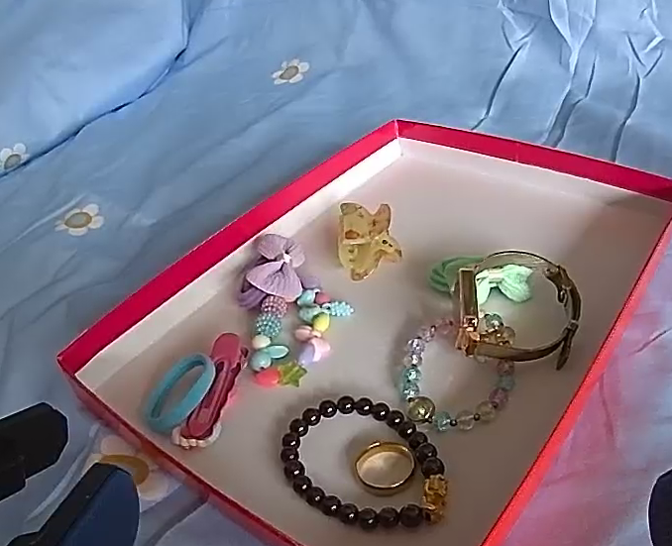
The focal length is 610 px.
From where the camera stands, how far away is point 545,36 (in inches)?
21.29

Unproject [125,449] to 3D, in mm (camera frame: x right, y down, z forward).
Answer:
(-95, 77, 252)

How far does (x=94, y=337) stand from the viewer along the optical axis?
28.8 cm

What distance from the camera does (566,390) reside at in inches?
9.38

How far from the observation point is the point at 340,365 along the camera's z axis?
10.95 inches

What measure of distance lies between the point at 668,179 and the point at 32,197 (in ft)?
1.868

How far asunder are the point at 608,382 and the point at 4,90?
2.393ft

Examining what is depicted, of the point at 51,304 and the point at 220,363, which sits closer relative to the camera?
the point at 220,363

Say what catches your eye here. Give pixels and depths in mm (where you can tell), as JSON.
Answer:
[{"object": "dark bead bracelet", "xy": [365, 463]}, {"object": "pale bead bracelet", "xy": [459, 380]}, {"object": "gold watch", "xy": [512, 310], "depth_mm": 288}, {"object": "red shallow box", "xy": [554, 432]}]

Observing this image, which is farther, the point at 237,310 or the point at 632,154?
the point at 632,154

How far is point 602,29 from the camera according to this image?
51.1cm

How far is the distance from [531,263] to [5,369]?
327mm

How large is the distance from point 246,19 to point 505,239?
0.585m

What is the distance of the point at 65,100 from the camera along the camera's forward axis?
0.703 meters

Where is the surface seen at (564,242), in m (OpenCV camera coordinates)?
(0.128, -0.018, 0.328)

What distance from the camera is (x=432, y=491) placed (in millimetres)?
205

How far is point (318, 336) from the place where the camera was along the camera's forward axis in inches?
11.49

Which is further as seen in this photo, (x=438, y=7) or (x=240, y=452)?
(x=438, y=7)
